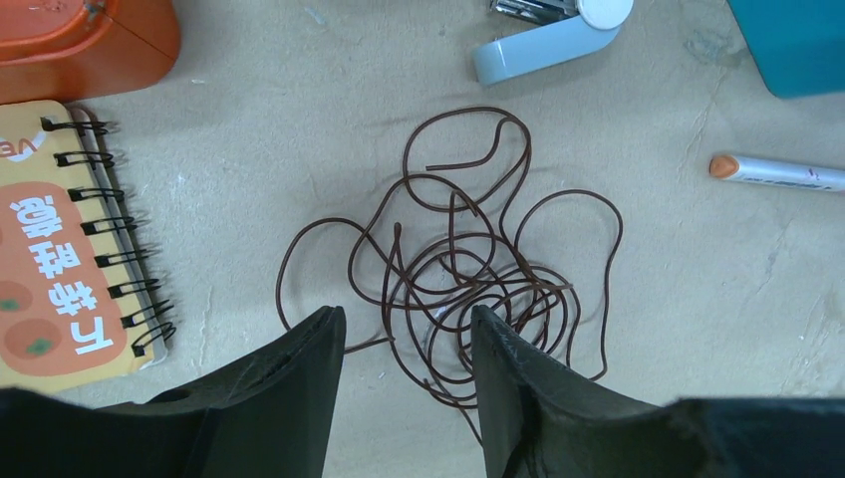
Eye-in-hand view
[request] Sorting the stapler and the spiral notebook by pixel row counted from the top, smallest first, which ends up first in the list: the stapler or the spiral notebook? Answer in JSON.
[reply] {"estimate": "the stapler"}
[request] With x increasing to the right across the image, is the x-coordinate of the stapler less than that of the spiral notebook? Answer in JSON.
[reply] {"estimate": "no"}
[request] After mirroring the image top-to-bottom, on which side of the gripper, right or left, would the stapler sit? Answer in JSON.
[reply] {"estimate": "right"}
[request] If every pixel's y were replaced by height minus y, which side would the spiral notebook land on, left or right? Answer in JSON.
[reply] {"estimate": "left"}
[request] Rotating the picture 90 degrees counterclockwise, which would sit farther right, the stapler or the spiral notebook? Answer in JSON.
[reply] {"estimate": "the spiral notebook"}
